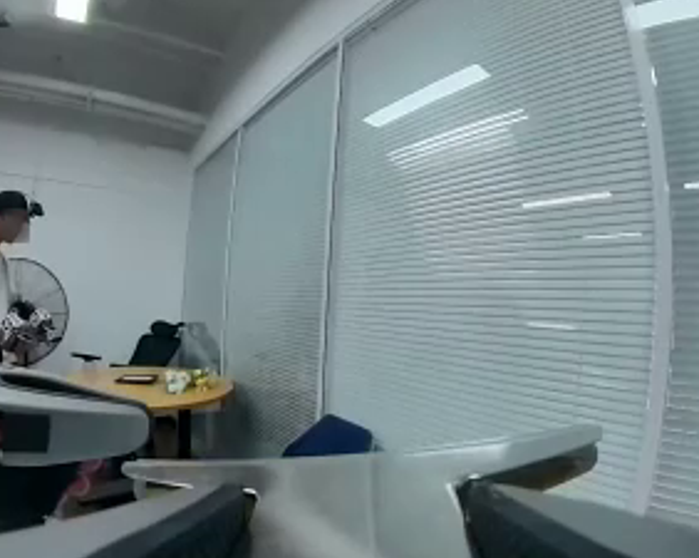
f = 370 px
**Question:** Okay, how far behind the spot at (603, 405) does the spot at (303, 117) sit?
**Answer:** Around 113.2 centimeters

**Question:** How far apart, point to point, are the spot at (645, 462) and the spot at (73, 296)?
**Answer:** Around 370.4 centimeters

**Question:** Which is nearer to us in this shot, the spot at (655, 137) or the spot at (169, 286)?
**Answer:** The spot at (655, 137)

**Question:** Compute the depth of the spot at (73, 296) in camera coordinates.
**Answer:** Around 280.2 centimeters

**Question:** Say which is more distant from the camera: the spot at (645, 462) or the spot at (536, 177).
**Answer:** The spot at (536, 177)

